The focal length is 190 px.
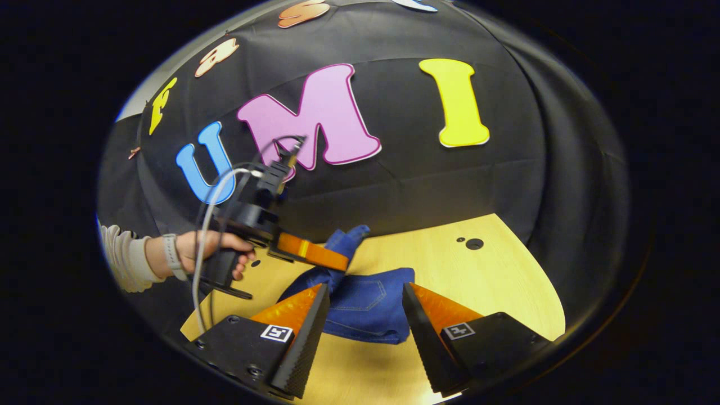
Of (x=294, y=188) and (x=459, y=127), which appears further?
(x=294, y=188)

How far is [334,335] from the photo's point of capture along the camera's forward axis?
0.297 meters

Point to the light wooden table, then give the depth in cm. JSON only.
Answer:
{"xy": [495, 280], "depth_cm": 32.9}

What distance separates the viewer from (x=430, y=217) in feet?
1.719

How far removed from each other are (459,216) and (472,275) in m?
0.217

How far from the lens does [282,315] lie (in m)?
0.086

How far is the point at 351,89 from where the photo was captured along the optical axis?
1.127 feet

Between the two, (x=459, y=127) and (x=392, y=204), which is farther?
(x=392, y=204)

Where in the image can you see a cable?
[205, 225]

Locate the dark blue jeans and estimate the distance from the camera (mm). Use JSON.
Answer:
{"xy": [368, 306], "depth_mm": 347}

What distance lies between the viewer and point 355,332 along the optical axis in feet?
0.957

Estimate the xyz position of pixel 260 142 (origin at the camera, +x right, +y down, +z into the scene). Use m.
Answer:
(-0.285, -0.207, 0.426)

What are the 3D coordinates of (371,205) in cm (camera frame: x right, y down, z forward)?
(3.1, -0.4, 51.9)

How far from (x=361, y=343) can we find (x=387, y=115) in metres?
0.575

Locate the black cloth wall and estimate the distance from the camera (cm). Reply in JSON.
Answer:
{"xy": [394, 185], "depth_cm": 47.2}

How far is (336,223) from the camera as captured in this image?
0.571 m

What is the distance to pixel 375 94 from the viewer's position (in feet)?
1.136

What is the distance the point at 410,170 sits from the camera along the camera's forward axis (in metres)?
0.441

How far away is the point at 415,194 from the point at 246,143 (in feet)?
1.729

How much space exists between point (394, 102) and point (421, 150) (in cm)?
15.1
